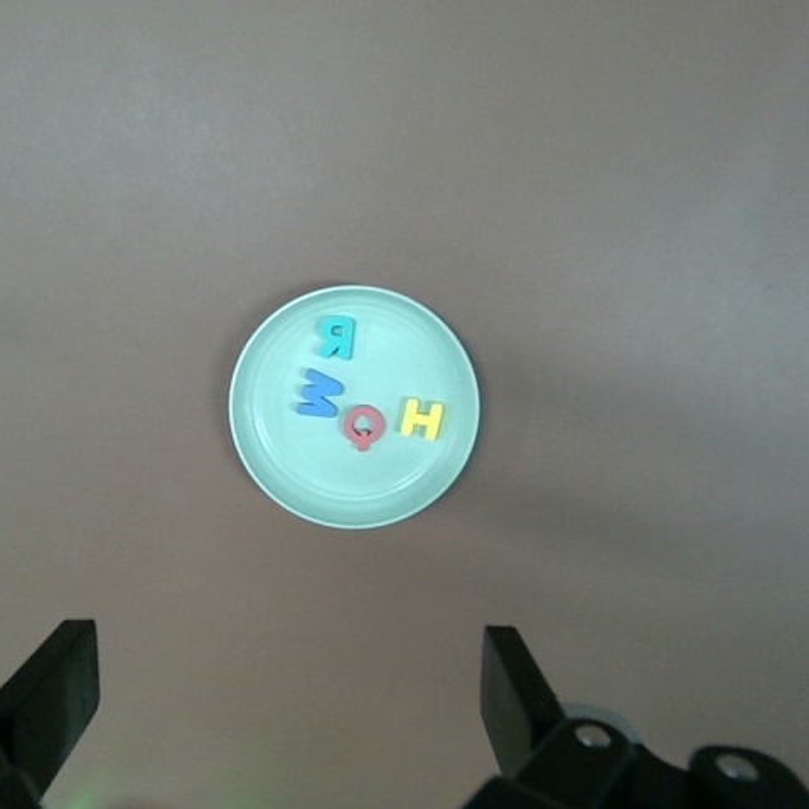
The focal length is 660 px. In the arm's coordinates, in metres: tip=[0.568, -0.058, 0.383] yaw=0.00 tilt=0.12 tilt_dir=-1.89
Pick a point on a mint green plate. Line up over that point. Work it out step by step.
Mint green plate: pixel (305, 459)
Spot straight below the gripper: (337, 392)
Offset right in the picture ≈ -0.028 m
Offset up in the picture ≈ -0.058 m
Picture right, in the arm's axes = (cos(yaw), sin(yaw)) = (cos(0.00), sin(0.00)) = (1.000, 0.000)
Picture up, in the arm's axes = (-sin(yaw), cos(yaw)) = (0.000, 1.000)
Move = offset right * picture right + offset up * picture up = -0.028 * (1.000, 0.000) + (-0.058) * (0.000, 1.000) = (-0.028, -0.058) m
New position = tip + move = (0.568, -0.058) + (-0.028, -0.058) = (0.540, -0.116) m
Distance to move = sqrt((-0.028)^2 + (-0.058)^2) = 0.064 m
Already lined up (within 0.02 m)? 0.064 >= 0.02, so no
